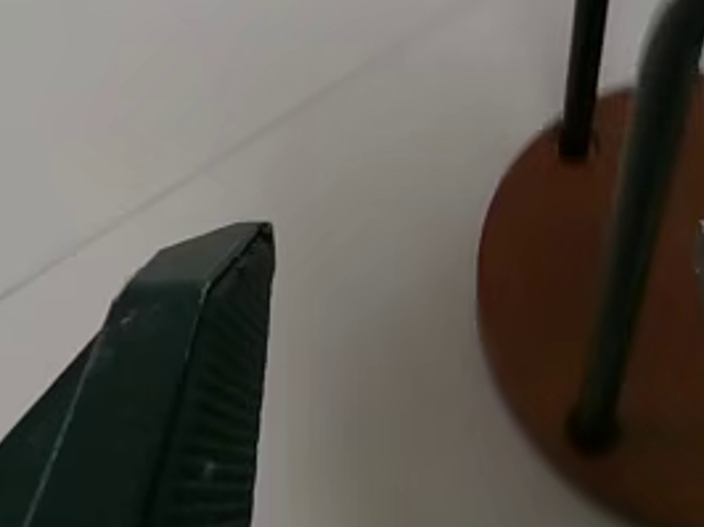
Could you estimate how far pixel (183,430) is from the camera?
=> ~6.9 cm
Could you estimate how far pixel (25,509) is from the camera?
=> ~6.4 cm
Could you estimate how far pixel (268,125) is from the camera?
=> ~25.1 cm
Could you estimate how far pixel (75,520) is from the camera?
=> ~6.2 cm
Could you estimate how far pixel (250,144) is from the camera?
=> ~24.9 cm
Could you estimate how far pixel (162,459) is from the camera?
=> ~6.6 cm
